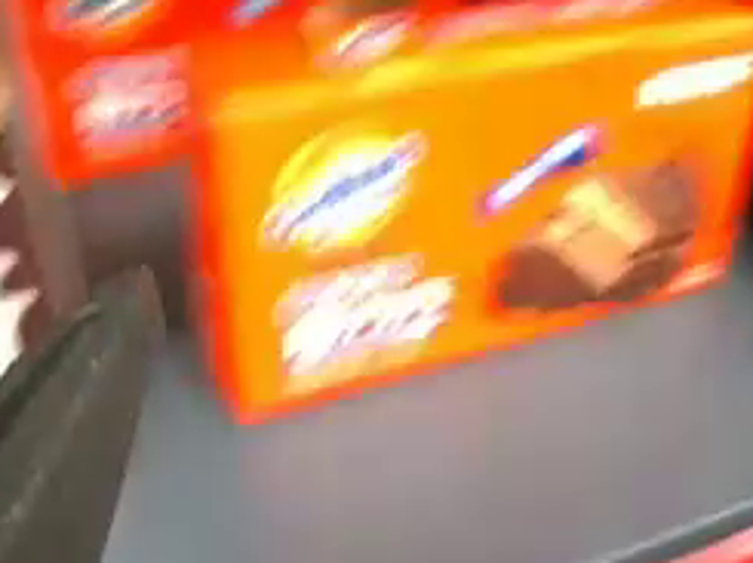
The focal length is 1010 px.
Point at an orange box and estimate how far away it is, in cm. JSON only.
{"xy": [474, 189], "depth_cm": 28.6}
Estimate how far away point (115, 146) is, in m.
0.382
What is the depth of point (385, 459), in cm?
28.9
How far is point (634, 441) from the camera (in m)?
0.301
